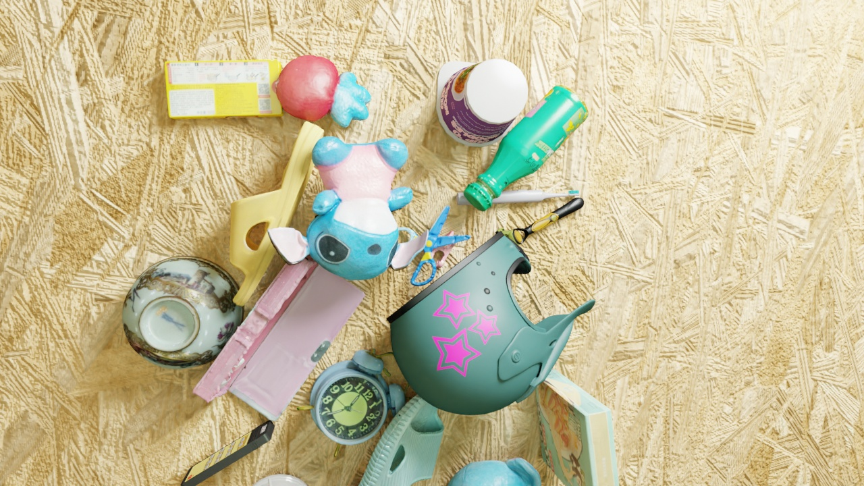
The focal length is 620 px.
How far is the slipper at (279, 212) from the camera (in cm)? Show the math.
Opposite edges: (317, 125), (233, 301)
Real size across the view ~ 26.3 cm
Size in the image = sqrt((317 - 233)**2 + (301 - 125)**2) = 195 px
Distance = focal length * real size / size in the image = 620 * 26.3 / 195 = 83.6 cm
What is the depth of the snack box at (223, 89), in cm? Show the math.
Opposite edges: (166, 90), (274, 88)
Real size across the view ~ 14.8 cm
Size in the image = sqrt((274 - 166)**2 + (90 - 88)**2) = 108 px
Distance = focal length * real size / size in the image = 620 * 14.8 / 108 = 85.0 cm
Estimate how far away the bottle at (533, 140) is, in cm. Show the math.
Opposite edges: (576, 96), (471, 204)
Real size across the view ~ 21.6 cm
Size in the image = sqrt((576 - 471)**2 + (204 - 96)**2) = 151 px
Distance = focal length * real size / size in the image = 620 * 21.6 / 151 = 88.7 cm
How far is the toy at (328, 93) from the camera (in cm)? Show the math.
Opposite edges: (275, 93), (369, 93)
Real size across the view ~ 12.9 cm
Size in the image = 369 - 275 = 94 px
Distance = focal length * real size / size in the image = 620 * 12.9 / 94 = 85.1 cm
